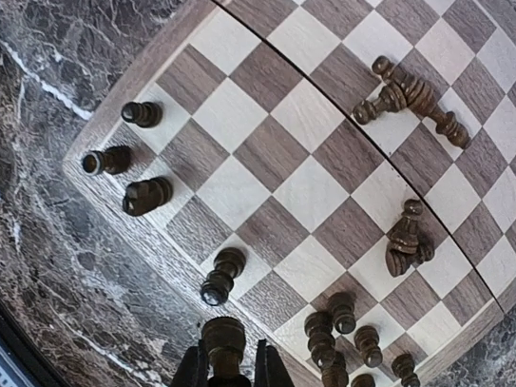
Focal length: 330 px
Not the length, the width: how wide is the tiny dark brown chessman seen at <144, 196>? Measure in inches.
0.6 in

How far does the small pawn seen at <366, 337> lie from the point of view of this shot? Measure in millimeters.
168 mm

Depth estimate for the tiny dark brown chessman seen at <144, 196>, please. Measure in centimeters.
15.5 cm

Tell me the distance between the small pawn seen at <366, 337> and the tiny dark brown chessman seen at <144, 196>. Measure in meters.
0.148 m

